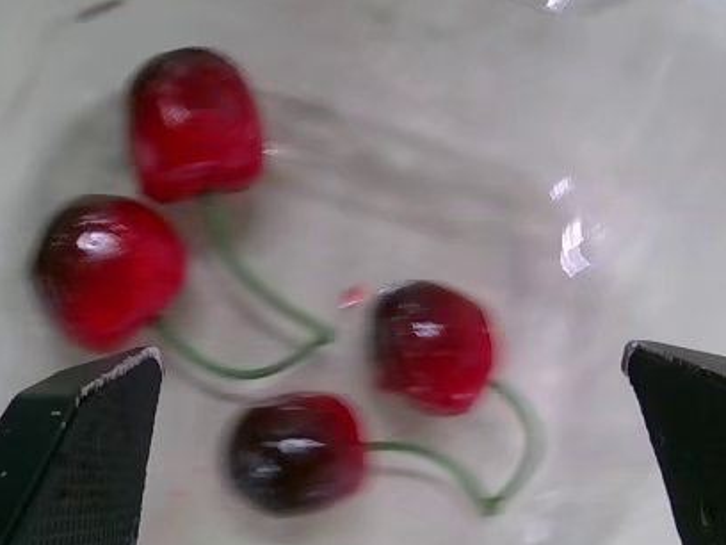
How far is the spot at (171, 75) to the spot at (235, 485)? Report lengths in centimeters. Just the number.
8.4
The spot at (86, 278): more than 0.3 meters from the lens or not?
No
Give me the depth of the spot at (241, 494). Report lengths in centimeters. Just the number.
14.4
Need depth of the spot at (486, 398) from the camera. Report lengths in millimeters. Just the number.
166
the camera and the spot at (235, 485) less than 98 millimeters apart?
No
